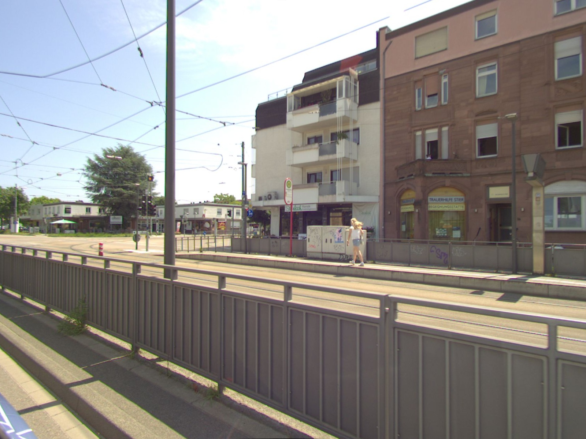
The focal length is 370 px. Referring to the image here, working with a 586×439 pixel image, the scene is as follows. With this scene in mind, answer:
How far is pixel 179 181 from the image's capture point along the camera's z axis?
12.4 ft

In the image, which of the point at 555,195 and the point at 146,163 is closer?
the point at 555,195

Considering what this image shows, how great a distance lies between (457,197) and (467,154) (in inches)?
94.8

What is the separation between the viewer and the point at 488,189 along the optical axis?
20713mm

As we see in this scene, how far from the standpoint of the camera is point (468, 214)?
69.7ft

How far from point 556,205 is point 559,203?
187 millimetres

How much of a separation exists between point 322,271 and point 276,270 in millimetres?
1606

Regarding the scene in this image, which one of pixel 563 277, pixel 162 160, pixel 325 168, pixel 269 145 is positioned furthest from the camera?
pixel 269 145

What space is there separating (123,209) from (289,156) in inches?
2303

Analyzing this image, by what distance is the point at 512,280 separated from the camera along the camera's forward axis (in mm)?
9414

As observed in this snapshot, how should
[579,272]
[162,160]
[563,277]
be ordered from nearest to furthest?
1. [162,160]
2. [563,277]
3. [579,272]

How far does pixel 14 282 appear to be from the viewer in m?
6.77

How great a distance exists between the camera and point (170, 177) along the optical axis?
3.61 m

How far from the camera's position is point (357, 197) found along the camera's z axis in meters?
24.7

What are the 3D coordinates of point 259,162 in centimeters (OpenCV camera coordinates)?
(-300, -495, 3239)

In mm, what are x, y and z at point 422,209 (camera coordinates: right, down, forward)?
(7359, -553, 21034)

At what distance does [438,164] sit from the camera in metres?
21.5

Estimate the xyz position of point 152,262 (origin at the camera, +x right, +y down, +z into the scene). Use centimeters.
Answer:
(-590, 175, 1524)

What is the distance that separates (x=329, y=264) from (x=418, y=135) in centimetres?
1416

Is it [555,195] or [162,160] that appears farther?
[555,195]

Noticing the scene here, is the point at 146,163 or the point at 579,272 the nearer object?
the point at 579,272

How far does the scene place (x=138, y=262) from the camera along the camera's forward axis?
1487cm

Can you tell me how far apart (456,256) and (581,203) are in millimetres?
10615
